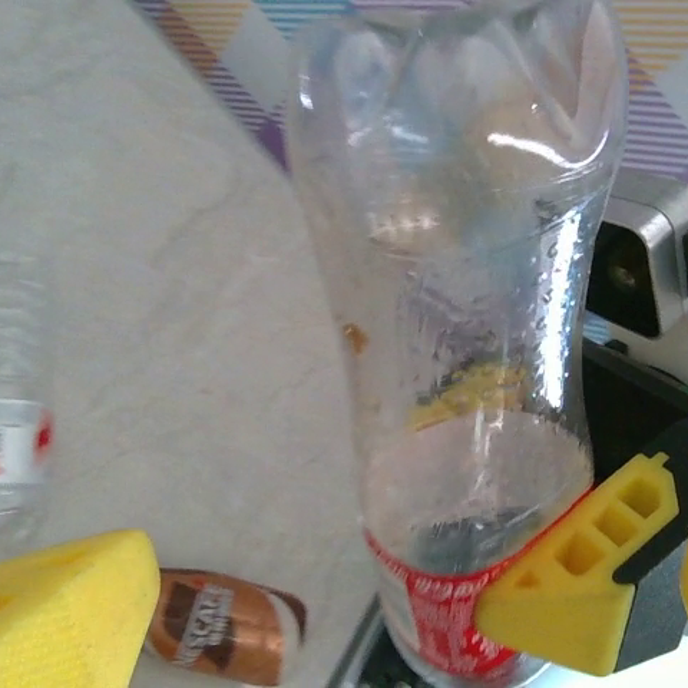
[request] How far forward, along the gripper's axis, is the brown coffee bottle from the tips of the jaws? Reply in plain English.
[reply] That'd be 6.5 inches.
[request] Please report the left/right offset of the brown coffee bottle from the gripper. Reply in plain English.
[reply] 4.3 inches left, roughly.
